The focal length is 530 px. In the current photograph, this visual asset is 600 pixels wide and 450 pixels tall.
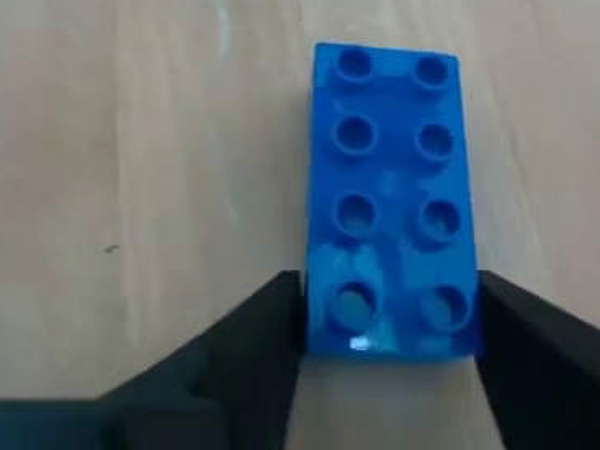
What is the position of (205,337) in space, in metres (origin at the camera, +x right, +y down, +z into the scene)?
(-0.013, 0.016, 0.076)

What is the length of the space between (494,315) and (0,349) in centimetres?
8.5

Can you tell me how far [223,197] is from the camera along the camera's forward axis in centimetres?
10.7

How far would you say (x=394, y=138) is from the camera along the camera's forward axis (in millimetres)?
100

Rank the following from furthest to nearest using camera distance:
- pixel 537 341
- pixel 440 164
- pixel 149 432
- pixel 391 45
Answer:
pixel 391 45 > pixel 440 164 > pixel 537 341 > pixel 149 432

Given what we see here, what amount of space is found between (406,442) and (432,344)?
2.1cm

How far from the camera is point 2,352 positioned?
95mm

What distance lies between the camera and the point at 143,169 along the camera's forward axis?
0.107 metres

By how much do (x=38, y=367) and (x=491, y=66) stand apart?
11.4 centimetres

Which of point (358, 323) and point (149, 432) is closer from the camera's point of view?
point (149, 432)

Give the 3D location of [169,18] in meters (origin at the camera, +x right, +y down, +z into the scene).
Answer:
(-0.029, -0.046, 0.118)

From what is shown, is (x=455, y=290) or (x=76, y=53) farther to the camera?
(x=76, y=53)

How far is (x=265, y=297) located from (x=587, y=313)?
0.068 meters

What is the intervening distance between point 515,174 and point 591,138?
23mm

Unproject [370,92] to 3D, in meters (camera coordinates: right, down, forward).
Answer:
(0.014, -0.026, 0.103)

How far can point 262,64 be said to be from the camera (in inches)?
4.60

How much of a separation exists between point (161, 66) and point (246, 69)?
0.018 meters

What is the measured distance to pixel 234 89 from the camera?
0.114 m

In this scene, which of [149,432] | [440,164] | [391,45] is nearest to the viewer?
[149,432]

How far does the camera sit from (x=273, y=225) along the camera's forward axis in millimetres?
106

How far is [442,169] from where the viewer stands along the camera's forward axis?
0.098 metres

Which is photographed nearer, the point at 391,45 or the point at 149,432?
the point at 149,432

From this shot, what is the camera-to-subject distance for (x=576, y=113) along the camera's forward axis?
0.403ft
